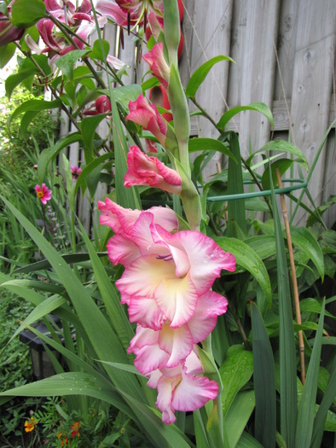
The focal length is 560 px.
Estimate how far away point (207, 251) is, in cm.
42.3
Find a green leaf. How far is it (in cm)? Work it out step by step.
Location: (284, 337)
Edge pixels: (271, 183), (292, 445)
Apparent size = √((292 − 271)² + (445 − 183)²) = 263 px
Real size ≈ 29.9 cm
Depth = focal length × real size ÷ apparent size = 560 × 29.9 ÷ 263 = 63.7 cm
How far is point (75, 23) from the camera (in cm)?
88.5
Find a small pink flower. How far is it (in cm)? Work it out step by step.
Location: (182, 387)
Edge pixels: (156, 402), (205, 376)
Apparent size = √((205 − 156)² + (402 − 376)²) = 55 px
Real size ≈ 4.4 cm
Depth = focal length × real size ÷ apparent size = 560 × 4.4 ÷ 55 = 44.8 cm
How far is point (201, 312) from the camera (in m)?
0.430
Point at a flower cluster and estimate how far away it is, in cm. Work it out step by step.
Location: (168, 300)
Edge pixels: (149, 210), (190, 410)
Apparent size = √((190 − 149)² + (410 − 210)²) = 204 px
Real size ≈ 15.9 cm
Depth = focal length × real size ÷ apparent size = 560 × 15.9 ÷ 204 = 43.6 cm
